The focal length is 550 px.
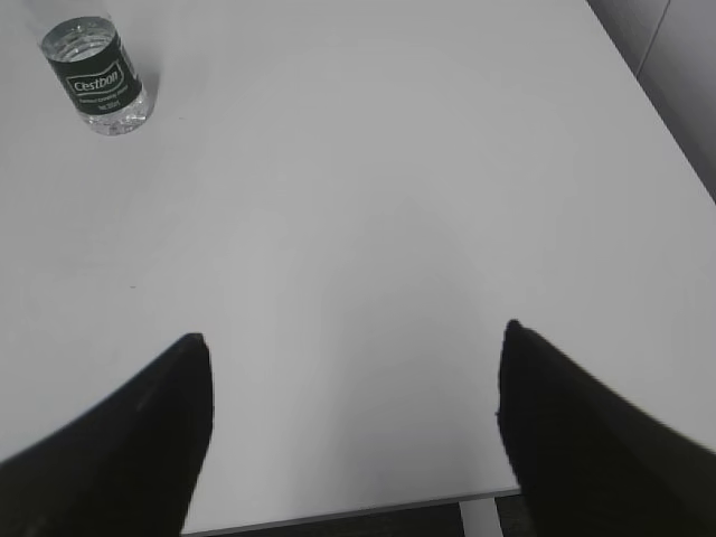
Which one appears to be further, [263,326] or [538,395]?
[263,326]

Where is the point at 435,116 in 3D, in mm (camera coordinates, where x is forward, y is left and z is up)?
(485, -66, 116)

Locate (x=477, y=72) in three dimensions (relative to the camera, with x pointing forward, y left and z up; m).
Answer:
(0.516, -0.109, 0.165)

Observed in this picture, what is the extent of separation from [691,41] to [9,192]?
2.002 feet

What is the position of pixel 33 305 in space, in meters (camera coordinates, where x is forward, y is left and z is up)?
(0.396, 0.234, -0.041)

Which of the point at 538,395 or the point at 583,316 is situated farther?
the point at 583,316

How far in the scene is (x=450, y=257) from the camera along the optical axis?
15.90 inches

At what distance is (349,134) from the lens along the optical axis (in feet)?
1.569

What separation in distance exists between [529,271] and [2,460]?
36.3cm

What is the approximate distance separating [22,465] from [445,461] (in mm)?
287

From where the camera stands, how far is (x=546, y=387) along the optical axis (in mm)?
94

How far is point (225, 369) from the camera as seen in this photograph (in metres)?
0.363

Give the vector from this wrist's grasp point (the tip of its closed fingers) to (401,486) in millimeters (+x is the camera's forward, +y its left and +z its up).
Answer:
(198, -25, -112)

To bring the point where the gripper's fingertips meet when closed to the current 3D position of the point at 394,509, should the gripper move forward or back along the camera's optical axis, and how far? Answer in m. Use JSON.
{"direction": "forward", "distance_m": 0.195}

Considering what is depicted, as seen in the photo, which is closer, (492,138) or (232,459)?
(232,459)

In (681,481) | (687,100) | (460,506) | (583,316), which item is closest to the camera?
(681,481)

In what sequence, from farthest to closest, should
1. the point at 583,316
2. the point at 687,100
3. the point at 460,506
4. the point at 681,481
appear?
1. the point at 687,100
2. the point at 583,316
3. the point at 460,506
4. the point at 681,481

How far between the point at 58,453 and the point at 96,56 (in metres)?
0.432

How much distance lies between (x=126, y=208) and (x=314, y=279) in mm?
169

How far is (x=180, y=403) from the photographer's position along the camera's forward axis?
10.1 centimetres

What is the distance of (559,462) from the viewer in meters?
0.090

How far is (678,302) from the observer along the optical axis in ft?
1.237

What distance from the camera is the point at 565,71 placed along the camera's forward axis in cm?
51.2

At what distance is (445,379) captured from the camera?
0.353 meters

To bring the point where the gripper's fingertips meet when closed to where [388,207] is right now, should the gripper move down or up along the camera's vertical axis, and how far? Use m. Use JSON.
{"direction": "up", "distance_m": 0.057}

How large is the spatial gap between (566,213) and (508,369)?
339mm

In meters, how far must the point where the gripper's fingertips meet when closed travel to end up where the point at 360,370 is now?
0.244
